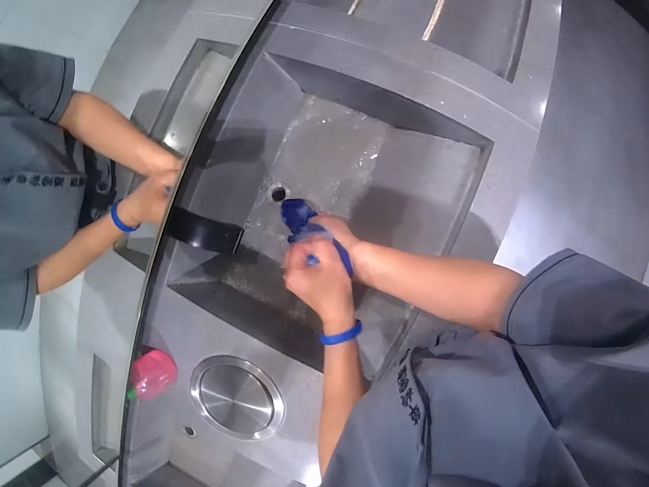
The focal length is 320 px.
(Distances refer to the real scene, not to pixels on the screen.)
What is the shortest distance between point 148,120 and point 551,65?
828 mm

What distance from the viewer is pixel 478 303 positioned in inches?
12.31

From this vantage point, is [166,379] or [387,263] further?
[166,379]

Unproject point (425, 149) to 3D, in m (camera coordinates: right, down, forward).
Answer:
(0.205, -0.191, 0.599)

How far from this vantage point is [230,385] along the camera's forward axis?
0.560 metres

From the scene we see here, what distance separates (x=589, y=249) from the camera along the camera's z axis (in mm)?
1189

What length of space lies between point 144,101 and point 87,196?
0.236 metres

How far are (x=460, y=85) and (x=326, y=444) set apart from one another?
22.70 inches

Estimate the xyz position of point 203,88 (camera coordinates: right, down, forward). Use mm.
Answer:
(-234, -308, 536)

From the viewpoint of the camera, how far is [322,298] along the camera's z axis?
0.387m

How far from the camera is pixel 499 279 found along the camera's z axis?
1.021ft

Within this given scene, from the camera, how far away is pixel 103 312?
0.606 m

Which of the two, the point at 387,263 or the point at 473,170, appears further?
the point at 473,170

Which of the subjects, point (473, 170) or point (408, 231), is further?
point (408, 231)

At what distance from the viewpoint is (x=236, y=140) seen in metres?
0.569

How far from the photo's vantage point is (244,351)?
1.806 ft

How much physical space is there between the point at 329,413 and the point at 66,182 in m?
0.502

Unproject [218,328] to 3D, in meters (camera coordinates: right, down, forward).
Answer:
(-0.198, 0.160, 0.554)

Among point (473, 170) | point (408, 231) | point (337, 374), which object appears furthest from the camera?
point (408, 231)

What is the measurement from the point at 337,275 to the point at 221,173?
0.333 metres

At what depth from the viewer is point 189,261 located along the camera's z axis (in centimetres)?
59.8

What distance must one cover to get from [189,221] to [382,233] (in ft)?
1.222

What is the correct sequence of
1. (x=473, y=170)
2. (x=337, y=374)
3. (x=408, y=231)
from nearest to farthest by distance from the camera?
(x=337, y=374), (x=473, y=170), (x=408, y=231)
